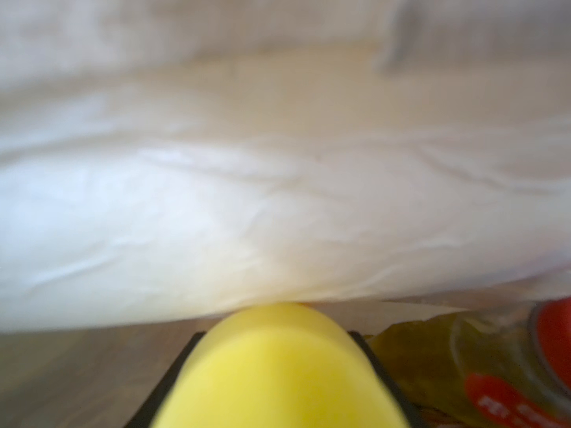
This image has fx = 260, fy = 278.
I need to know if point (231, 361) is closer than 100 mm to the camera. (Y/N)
Y
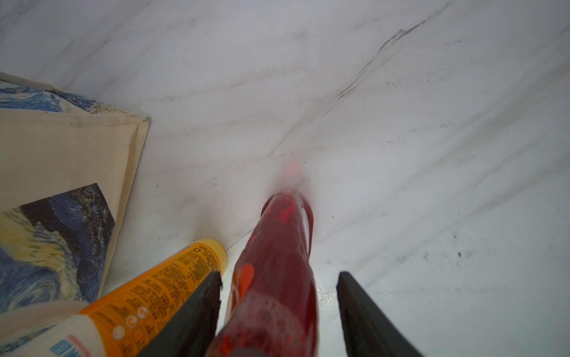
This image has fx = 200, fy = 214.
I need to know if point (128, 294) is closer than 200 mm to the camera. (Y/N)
Y
